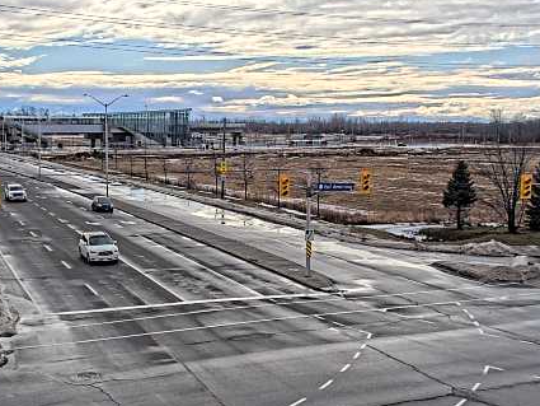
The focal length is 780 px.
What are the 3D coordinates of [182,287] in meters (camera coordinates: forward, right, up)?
(33.20, -3.75, -3.59)

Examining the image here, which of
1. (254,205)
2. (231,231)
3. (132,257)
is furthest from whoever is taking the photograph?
(254,205)

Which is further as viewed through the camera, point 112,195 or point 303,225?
point 112,195

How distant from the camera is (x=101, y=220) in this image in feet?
189

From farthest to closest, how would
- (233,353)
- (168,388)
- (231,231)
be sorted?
(231,231) > (233,353) > (168,388)

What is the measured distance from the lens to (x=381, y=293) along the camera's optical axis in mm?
33017

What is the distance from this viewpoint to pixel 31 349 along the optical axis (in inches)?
892

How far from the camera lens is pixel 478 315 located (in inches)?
1150

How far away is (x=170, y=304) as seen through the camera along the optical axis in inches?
1158

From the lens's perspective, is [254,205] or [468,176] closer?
[468,176]

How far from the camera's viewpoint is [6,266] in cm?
3734

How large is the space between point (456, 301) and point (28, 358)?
17.6 m

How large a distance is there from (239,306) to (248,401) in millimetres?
11480

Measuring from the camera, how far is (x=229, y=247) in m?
45.0

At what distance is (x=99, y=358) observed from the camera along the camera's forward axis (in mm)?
21782

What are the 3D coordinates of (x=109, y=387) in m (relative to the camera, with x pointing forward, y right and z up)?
(19.05, -3.97, -4.58)

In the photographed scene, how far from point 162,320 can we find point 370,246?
23.3 meters

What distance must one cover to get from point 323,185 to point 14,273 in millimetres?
15291

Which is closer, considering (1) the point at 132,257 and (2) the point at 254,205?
(1) the point at 132,257

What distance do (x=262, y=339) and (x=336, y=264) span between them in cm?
1656

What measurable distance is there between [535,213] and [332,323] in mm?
33574

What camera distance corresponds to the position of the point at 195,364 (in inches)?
838

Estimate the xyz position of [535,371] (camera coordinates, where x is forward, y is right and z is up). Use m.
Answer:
(21.64, 7.13, -4.53)
